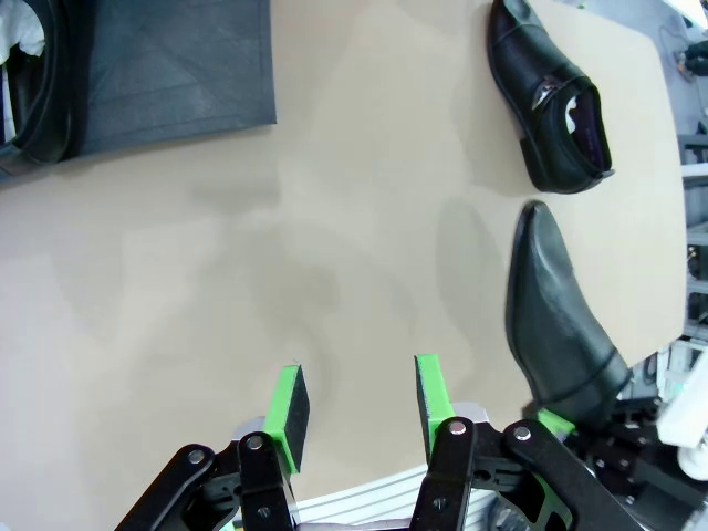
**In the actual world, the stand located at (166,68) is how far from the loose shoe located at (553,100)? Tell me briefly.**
Somewhere around 14.9 inches.

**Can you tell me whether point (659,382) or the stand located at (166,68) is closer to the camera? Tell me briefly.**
Closer: the stand located at (166,68)

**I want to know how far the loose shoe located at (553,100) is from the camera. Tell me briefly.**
It's 14.6 inches away.

